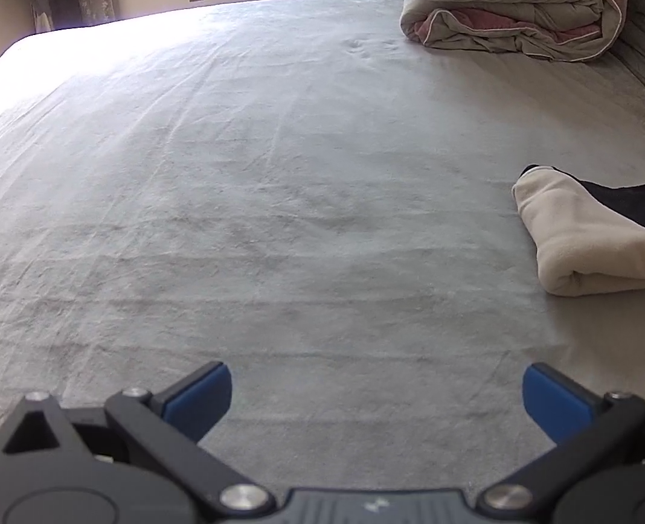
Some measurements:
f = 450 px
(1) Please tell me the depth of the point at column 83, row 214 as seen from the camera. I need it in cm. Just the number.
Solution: 55.3
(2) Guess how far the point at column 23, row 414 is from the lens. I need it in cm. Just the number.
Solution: 8.1
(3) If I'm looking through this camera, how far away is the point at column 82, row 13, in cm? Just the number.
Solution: 203.9
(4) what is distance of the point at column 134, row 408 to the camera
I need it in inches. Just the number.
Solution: 3.5
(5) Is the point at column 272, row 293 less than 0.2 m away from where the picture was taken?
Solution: no
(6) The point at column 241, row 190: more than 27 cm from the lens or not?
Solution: yes
